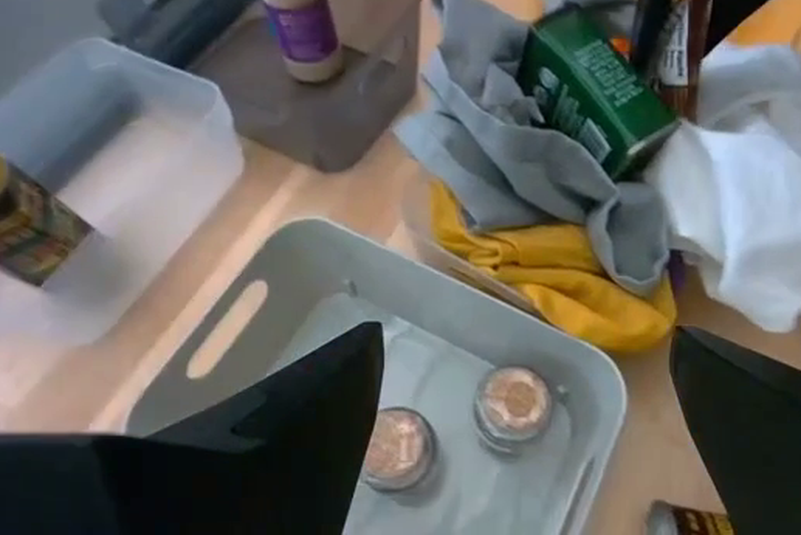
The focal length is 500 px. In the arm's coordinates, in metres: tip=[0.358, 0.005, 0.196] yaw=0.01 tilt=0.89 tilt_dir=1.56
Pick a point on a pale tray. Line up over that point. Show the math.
Pale tray: pixel (264, 312)
Spot straight below the gripper: (480, 477)
Gap right in the picture ≈ -0.121 m
Gap up in the picture ≈ 0.078 m
Picture right, in the arm's axes = (cos(yaw), sin(yaw)) = (cos(0.01), sin(0.01)) = (1.000, 0.010)
Picture up, in the arm's axes = (-sin(yaw), cos(yaw)) = (-0.010, 1.000)
Move = gap right × picture right + gap up × picture up = -0.121 × (1.000, 0.010) + 0.078 × (-0.010, 1.000) = (-0.122, 0.077) m
Target = tip + move = (0.358, 0.005) + (-0.122, 0.077) = (0.236, 0.082) m
Length of the move = √((-0.122)² + 0.077²) = 0.144 m
Lined up already (within 0.02 m)? 0.144 ≥ 0.02, so no
